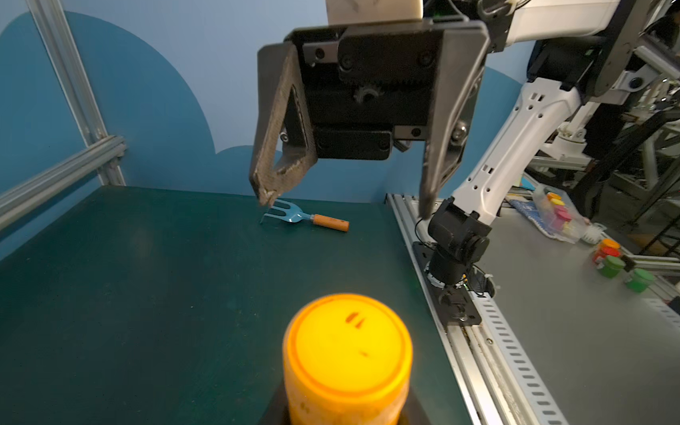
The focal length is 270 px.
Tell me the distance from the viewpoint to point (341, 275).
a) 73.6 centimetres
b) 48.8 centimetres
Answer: b)
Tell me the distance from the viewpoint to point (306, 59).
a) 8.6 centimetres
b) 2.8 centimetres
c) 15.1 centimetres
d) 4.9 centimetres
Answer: c)
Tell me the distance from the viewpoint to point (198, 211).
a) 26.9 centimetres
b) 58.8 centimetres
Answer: b)
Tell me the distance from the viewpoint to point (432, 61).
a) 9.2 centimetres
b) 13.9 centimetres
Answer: b)
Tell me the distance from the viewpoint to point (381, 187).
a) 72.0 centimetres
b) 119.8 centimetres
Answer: a)
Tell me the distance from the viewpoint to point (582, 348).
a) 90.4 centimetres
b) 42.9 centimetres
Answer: b)
